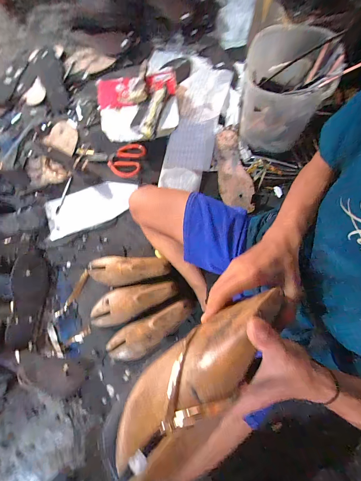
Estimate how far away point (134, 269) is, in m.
0.585
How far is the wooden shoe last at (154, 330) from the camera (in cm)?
58.3
